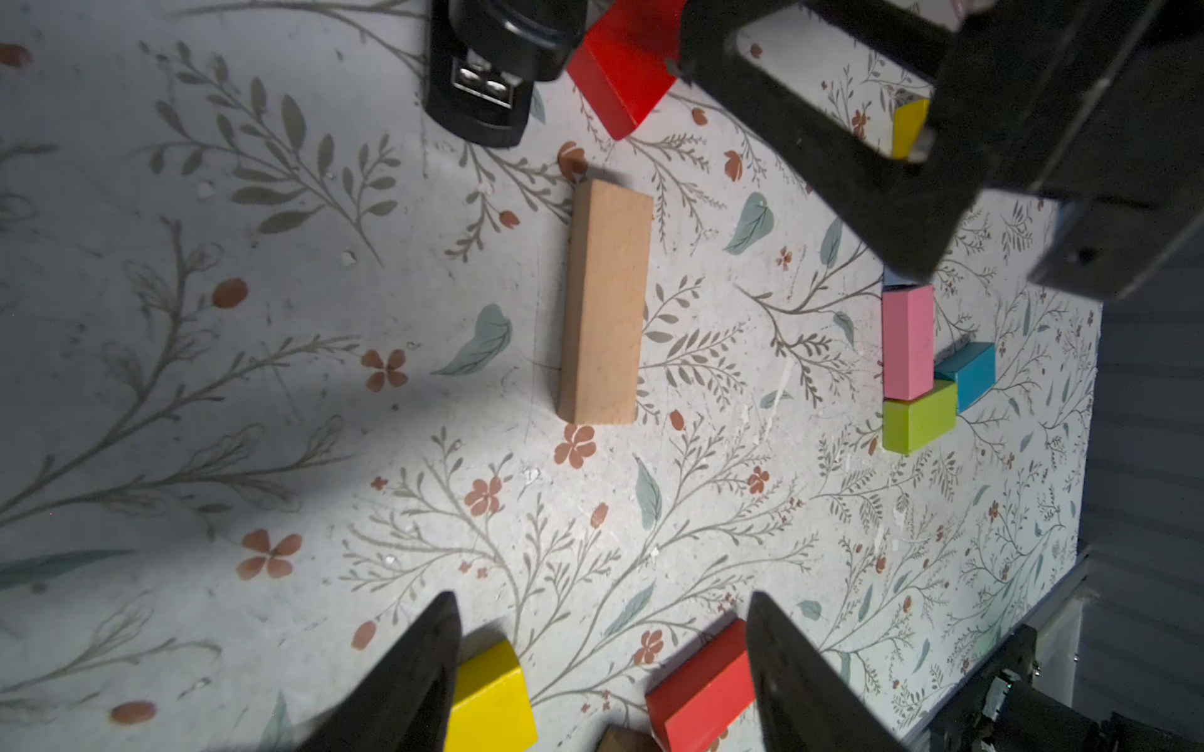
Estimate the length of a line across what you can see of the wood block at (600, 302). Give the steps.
Actual size ≈ 2.7 cm
Edge pixels: (565, 300), (643, 306)
Apparent size = √((643 - 565)² + (306 - 300)²) = 78 px
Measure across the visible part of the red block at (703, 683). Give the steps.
Actual size ≈ 3.3 cm
Edge pixels: (686, 662), (734, 720)
Apparent size = √((734 - 686)² + (720 - 662)²) = 75 px
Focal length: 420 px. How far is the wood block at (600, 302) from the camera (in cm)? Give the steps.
Distance = focal length · actual size / apparent size = 420 · 2.7 / 78 = 14.5 cm
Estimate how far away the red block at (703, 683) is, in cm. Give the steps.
Distance = focal length · actual size / apparent size = 420 · 3.3 / 75 = 18.5 cm
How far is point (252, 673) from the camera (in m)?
0.11
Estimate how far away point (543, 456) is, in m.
0.15
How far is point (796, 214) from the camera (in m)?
0.20
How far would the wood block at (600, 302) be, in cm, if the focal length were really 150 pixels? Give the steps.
Distance = focal length · actual size / apparent size = 150 · 2.7 / 78 = 5.2 cm
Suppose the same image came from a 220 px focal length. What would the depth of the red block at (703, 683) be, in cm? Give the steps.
Distance = focal length · actual size / apparent size = 220 · 3.3 / 75 = 9.7 cm
